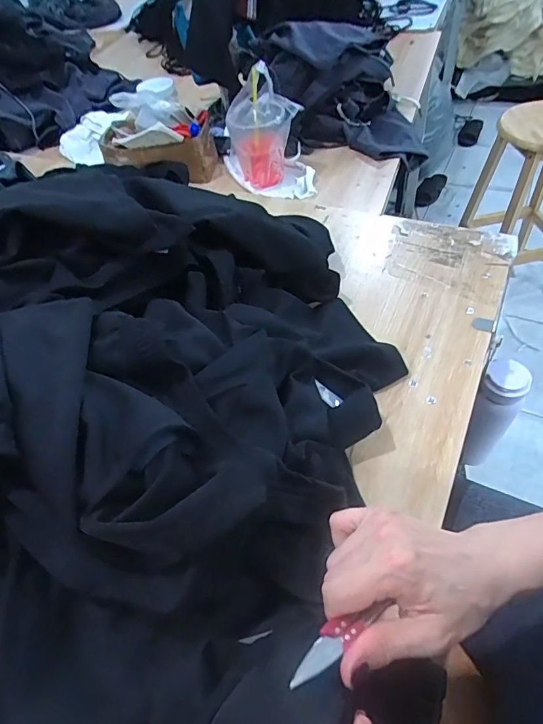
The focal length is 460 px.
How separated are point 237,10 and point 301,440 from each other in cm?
79.5

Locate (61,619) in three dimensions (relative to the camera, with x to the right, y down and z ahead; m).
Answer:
(-0.149, 0.184, 0.327)

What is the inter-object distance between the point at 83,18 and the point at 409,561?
213.0 cm

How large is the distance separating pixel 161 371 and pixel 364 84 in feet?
3.005

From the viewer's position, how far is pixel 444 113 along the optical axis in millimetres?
2070

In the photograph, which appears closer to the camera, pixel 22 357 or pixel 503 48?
pixel 22 357

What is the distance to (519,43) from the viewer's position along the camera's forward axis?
1.959 meters

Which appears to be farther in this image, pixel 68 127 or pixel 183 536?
pixel 68 127

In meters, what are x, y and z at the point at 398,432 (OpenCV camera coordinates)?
(0.150, 0.083, 0.540)

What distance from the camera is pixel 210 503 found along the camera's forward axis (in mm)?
326

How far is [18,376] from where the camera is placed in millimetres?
357

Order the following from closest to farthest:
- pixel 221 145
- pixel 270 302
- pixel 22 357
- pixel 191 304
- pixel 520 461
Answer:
pixel 22 357, pixel 191 304, pixel 270 302, pixel 221 145, pixel 520 461

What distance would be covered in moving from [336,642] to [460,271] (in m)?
0.572

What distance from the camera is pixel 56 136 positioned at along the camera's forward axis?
1.151 m

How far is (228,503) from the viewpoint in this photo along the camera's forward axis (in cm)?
33.1

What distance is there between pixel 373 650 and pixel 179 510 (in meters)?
0.149

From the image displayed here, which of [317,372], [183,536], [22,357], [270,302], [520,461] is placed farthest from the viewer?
[520,461]

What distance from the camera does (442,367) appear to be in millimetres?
585

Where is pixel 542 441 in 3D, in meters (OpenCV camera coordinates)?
(0.757, 0.220, 1.278)

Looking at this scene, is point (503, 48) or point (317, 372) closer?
point (317, 372)

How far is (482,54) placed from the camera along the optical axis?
214.3cm

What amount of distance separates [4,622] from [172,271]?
0.346m

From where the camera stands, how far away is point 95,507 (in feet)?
1.048
